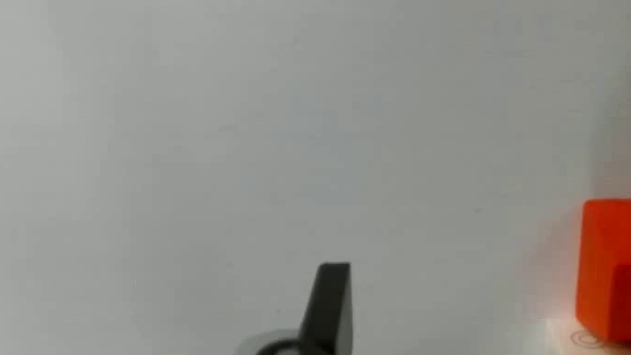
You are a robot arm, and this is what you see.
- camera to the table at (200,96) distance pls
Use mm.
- about 203 mm
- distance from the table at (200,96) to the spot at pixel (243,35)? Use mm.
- about 22 mm
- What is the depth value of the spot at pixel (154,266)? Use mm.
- about 221 mm
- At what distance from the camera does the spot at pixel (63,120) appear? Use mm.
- about 210 mm
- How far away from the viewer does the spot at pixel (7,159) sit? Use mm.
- about 216 mm
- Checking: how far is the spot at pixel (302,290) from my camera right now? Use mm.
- about 217 mm
